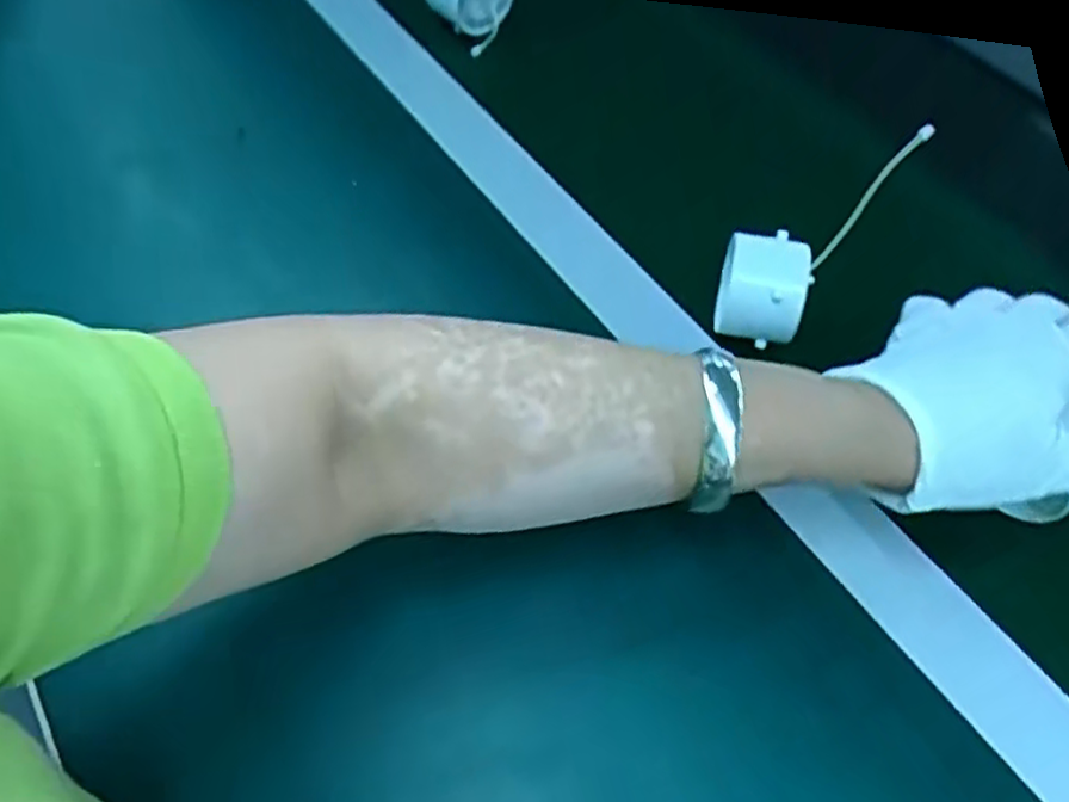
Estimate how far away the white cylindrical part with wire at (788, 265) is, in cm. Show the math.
Opposite edges: (925, 124), (772, 343)
True size: about 12.9 cm
Size in the image = sqrt((925 - 772)^2 + (343 - 124)^2) = 267 px
Focal length: about 850 px
Depth = focal length * true size / size in the image = 850 * 12.9 / 267 = 41.1 cm
